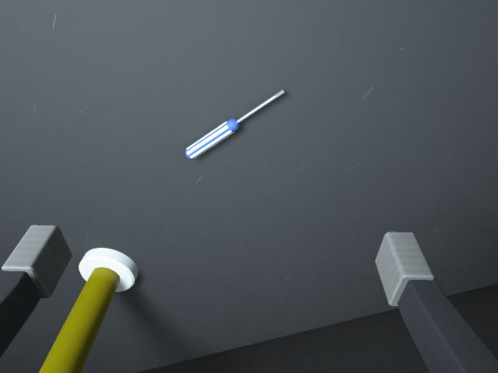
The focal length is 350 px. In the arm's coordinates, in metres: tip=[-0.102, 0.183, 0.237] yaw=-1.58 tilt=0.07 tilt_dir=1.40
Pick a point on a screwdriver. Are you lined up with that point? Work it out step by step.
Screwdriver: at (222, 132)
Going straight down, the gripper lands at: (267, 24)
Gap right in the picture ≈ -0.044 m
Gap up in the picture ≈ -0.108 m
Picture right, in the arm's axes = (cos(yaw), sin(yaw)) = (cos(-1.58), sin(-1.58)) = (-0.009, -1.000)
Picture up, in the arm's axes = (-sin(yaw), cos(yaw)) = (1.000, -0.009)
Move = gap right * picture right + gap up * picture up = -0.044 * (-0.009, -1.000) + (-0.108) * (1.000, -0.009) = (-0.108, 0.045) m
Goal = tip + move = (-0.102, 0.183) + (-0.108, 0.045) = (-0.210, 0.228) m
Distance to move = sqrt((-0.108)^2 + 0.045^2) = 0.117 m
Lined up (within 0.02 m)? 0.117 >= 0.02, so no
